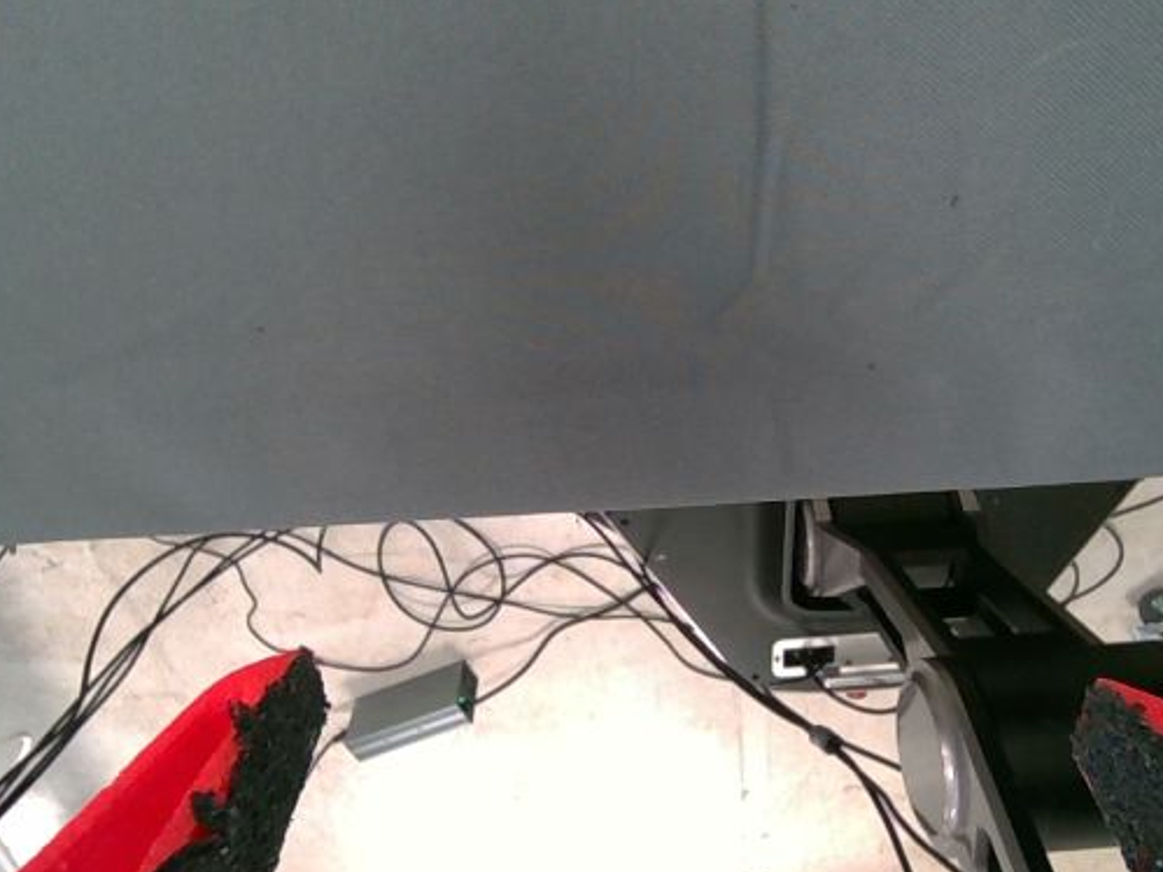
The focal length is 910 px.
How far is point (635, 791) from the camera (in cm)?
160.8
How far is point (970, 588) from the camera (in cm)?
81.6
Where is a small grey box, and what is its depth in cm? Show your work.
Pixel: (430, 705)
Edges: (347, 732), (477, 687)
Size in the image = √((477 − 347)² + (732 − 687)²) = 138 px
Actual size ≈ 21.9 cm
Distance from the camera = focal length × actual size / size in the image = 910 × 21.9 / 138 = 144.4 cm
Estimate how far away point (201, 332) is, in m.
0.23
